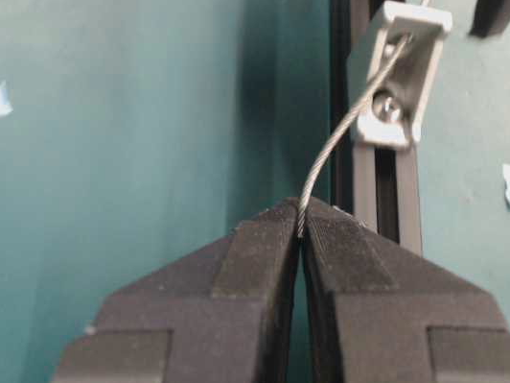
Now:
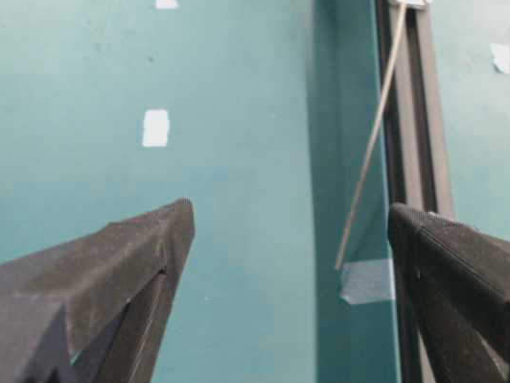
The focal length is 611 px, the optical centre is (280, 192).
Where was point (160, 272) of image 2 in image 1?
on the gripper
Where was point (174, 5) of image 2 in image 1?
[7, 110]
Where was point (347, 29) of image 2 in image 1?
[289, 146]
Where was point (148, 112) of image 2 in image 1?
out of view
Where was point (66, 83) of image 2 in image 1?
out of view
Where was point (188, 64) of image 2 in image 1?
[18, 221]
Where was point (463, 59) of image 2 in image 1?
[461, 192]
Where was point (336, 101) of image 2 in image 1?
hidden
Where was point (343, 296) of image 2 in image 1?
out of view
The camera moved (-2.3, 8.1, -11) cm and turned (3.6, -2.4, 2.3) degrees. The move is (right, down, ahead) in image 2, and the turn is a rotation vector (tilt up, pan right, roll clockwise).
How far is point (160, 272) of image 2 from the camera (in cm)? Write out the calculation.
Same point in image 1: it moves with the camera, so can't triangulate
Depth ≈ 14.0 cm
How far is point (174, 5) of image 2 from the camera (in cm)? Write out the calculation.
Same point in image 1: (7, 110)
Lens distortion: small
Without the rotation = (7, 110) rotated by (-3.6, 2.4, -2.3) degrees = (36, 160)
Parallax in y = 160 - 5 = 155 px
Pixels from centre = 160 - 192 = -32 px
Depth = (focal length * move down - pixels from centre * move ahead) / parallax = (611 * 8.1 - (-32) * (-11)) / 155 = (4949.1 - 352) / 155 = 4597.1 / 155 = 29.7 cm
